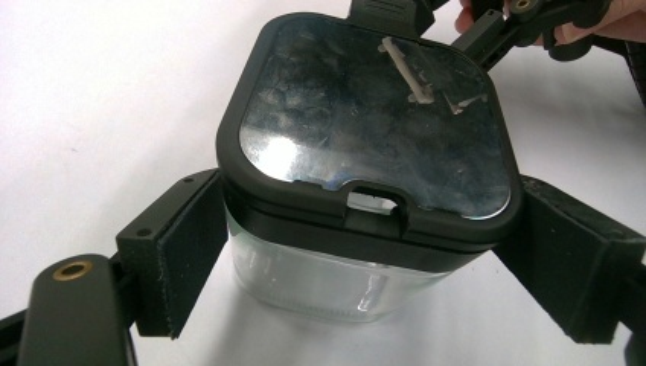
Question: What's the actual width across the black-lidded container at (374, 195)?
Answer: Approx. 63 mm.

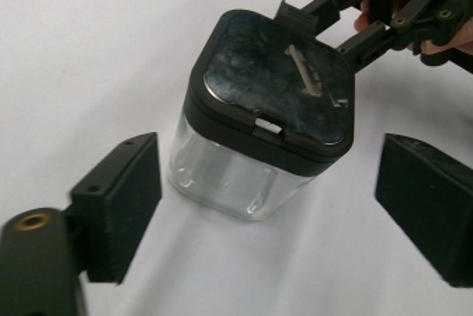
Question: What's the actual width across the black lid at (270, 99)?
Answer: Approx. 71 mm.

